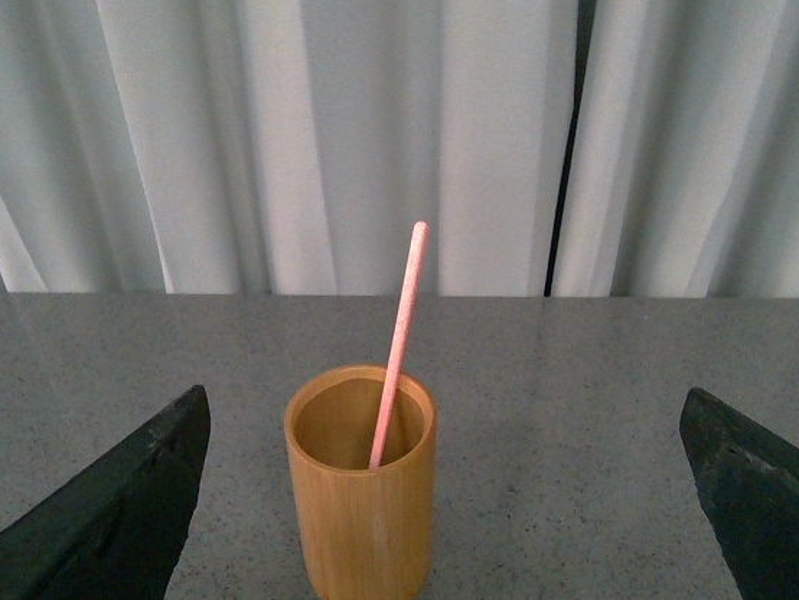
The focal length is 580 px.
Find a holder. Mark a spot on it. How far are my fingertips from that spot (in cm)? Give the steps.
Where the fingertips would meet: at (432, 403), depth ≈ 10.0 cm
Holder: at (359, 488), depth ≈ 27.8 cm
Forward = object depth − fingertip depth = 27.8 − 10.0 = 17.8 cm
Right of the fingertips ≈ -2.1 cm
Down from the fingertips ≈ 8.1 cm
Straight-line distance = √(forward² + right² + down²) = √(17.8² + (-2.1)² + 8.1²) = 19.7 cm
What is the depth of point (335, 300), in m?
0.647
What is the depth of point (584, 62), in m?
0.557
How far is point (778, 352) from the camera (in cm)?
55.6
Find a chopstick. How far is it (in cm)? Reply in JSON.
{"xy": [400, 339], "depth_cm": 32.4}
